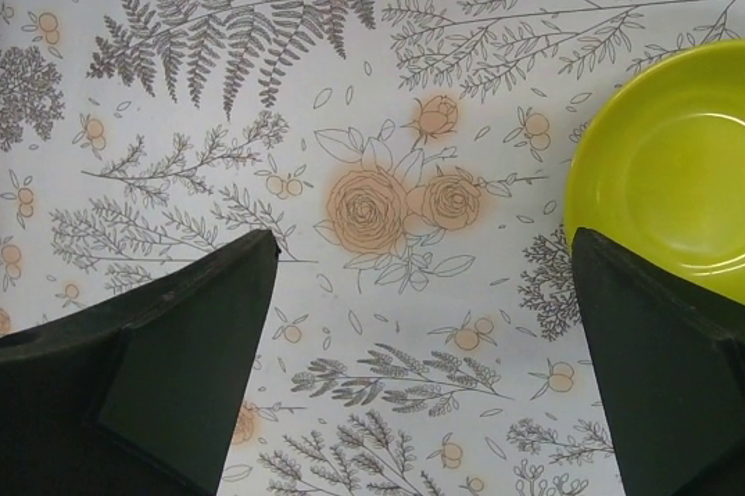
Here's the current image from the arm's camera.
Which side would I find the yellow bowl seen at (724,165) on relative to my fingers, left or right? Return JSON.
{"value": "right"}
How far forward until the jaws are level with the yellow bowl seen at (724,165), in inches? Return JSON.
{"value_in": 2.5}
